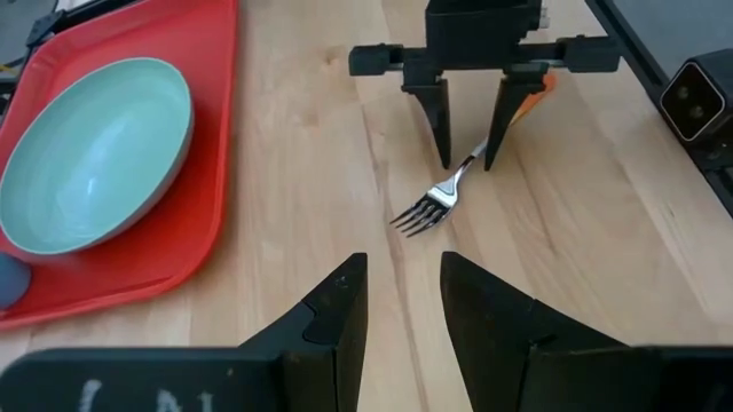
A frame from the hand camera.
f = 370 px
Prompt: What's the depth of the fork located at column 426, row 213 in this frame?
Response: around 302 millimetres

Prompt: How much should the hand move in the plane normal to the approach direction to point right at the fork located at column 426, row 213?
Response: 35 millimetres right; 50 millimetres down

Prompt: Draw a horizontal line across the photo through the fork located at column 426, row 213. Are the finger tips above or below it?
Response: below

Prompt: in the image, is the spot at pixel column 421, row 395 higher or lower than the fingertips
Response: lower

